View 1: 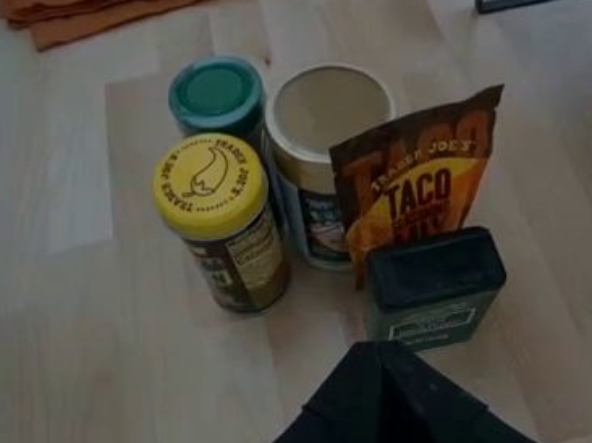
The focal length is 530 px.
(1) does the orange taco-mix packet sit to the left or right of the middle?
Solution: right
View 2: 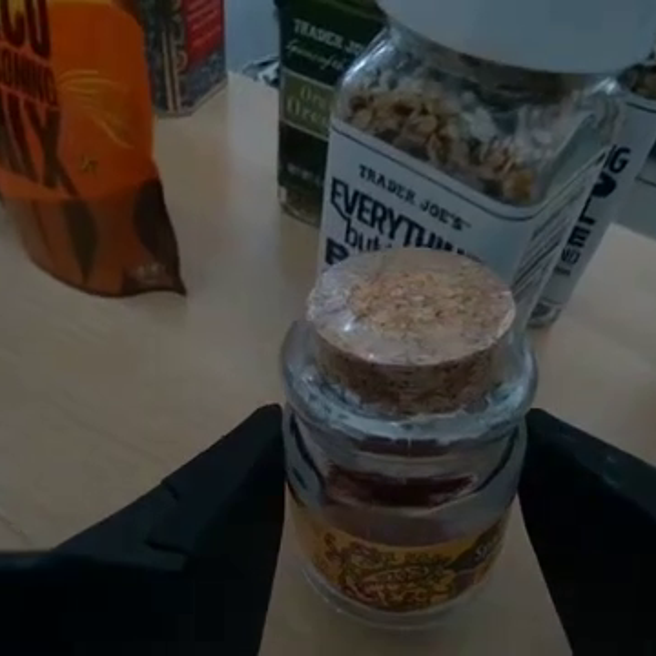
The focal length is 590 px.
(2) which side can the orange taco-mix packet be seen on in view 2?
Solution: left
